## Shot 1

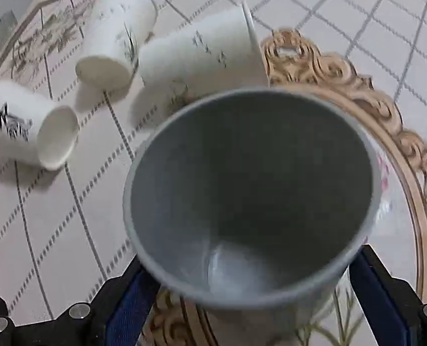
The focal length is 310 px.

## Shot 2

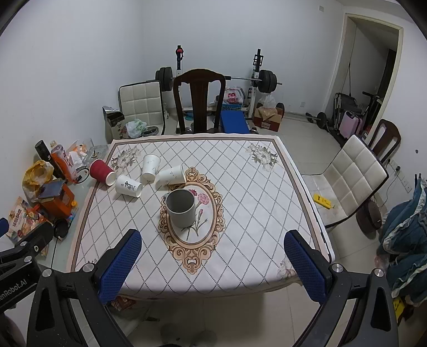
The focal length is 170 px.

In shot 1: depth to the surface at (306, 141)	11 centimeters.
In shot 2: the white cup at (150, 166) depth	62 centimeters.
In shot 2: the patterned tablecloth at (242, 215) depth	56 centimeters.
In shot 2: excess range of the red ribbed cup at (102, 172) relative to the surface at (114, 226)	8 centimeters.
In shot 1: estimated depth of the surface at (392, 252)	17 centimeters.
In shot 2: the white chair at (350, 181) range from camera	87 centimeters.
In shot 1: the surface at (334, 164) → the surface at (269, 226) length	5 centimeters.
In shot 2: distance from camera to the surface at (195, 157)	74 centimeters.
